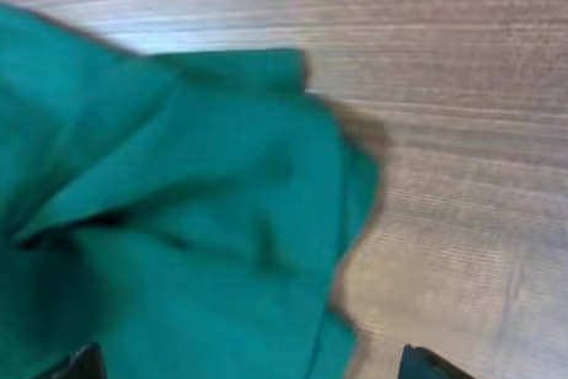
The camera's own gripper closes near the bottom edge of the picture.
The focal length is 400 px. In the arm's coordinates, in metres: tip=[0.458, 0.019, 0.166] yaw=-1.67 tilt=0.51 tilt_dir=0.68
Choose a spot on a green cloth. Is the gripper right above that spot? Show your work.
Green cloth: pixel (130, 206)
Going straight down, the gripper lands at: (362, 254)
Offset right in the picture ≈ -0.173 m
Offset up in the picture ≈ 0.028 m
Picture right, in the arm's axes = (cos(yaw), sin(yaw)) = (cos(-1.67), sin(-1.67)) = (-0.099, -0.995)
Picture up, in the arm's axes = (-sin(yaw), cos(yaw)) = (0.995, -0.099)
Move = offset right · picture right + offset up · picture up = -0.173 · (-0.099, -0.995) + 0.028 · (0.995, -0.099) = (0.045, 0.169) m
Goal = tip + move = (0.458, 0.019) + (0.045, 0.169) = (0.503, 0.188) m
Length of the move = √(0.045² + 0.169²) = 0.175 m
Lined up (within 0.02 m)? 0.175 ≥ 0.02, so no
